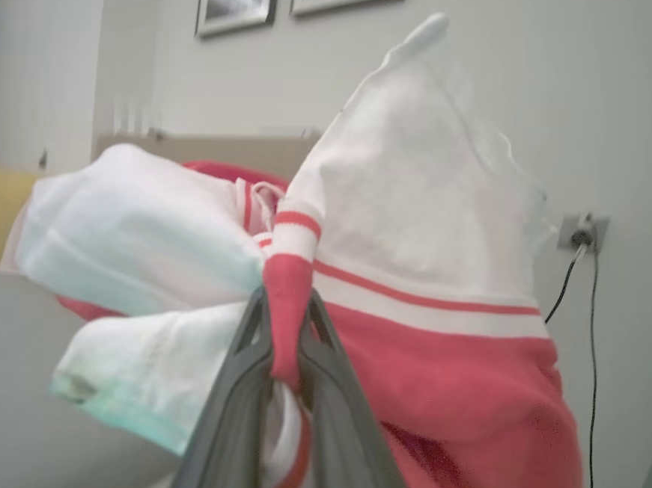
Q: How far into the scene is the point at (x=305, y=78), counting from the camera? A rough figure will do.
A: 128 centimeters.
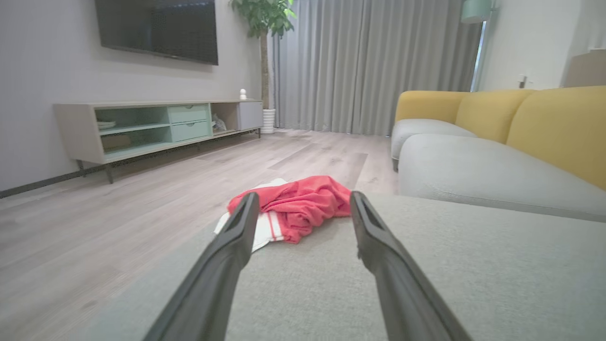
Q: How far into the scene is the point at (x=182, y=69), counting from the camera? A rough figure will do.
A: 224 centimeters.
